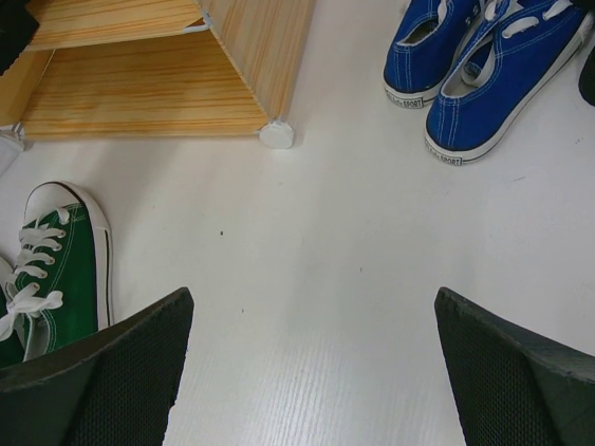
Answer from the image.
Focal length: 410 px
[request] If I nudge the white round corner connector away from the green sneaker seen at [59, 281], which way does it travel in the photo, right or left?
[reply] Right.
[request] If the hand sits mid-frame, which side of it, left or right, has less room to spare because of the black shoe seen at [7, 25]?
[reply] Left.
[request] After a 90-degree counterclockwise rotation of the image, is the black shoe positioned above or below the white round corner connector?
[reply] Below.
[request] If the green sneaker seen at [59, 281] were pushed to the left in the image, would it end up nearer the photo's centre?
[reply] No.
